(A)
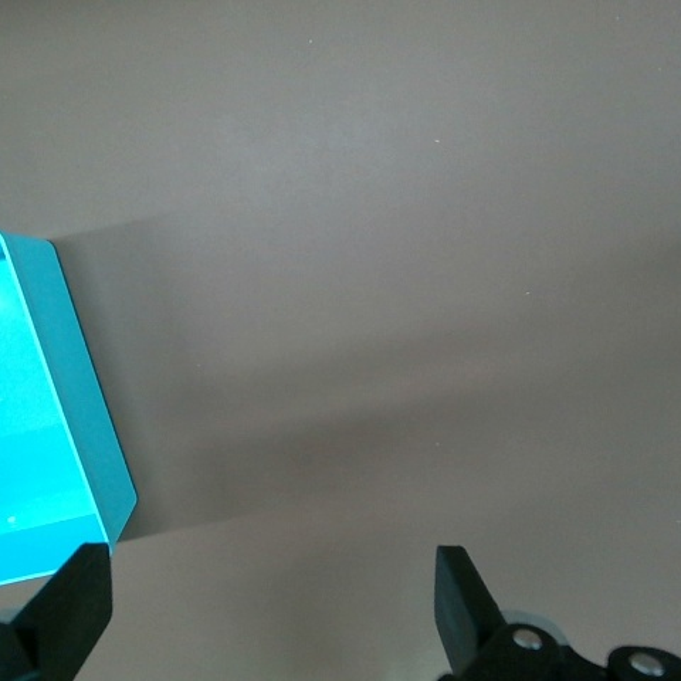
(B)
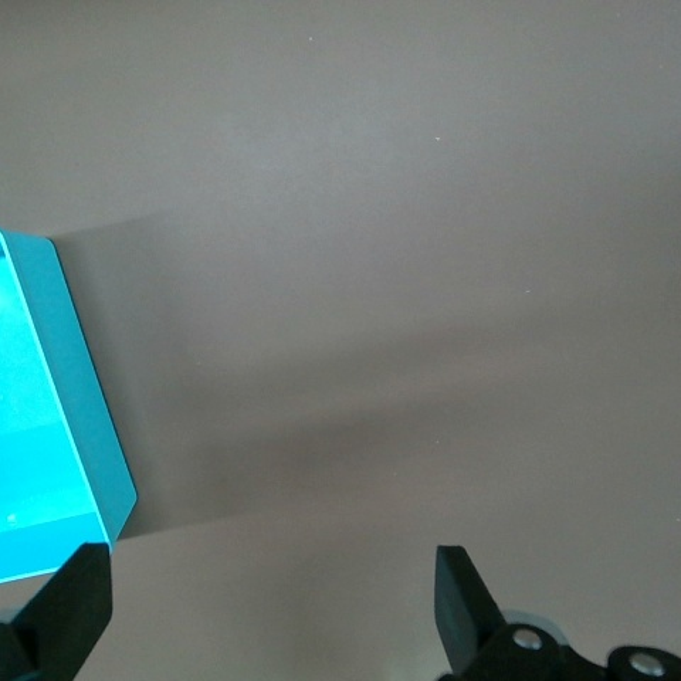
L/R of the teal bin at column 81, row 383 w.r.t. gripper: left
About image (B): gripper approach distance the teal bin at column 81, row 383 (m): 0.373
